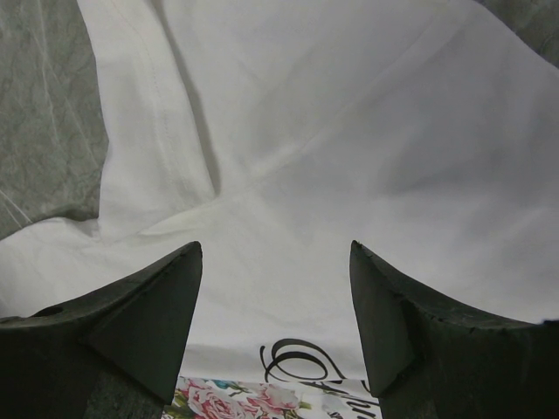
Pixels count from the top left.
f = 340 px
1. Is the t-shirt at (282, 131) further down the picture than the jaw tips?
No.
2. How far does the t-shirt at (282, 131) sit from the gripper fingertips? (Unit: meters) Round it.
The t-shirt at (282, 131) is located 0.06 m from the end effector's fingertips.
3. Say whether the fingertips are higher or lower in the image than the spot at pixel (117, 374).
The fingertips are higher in the image.
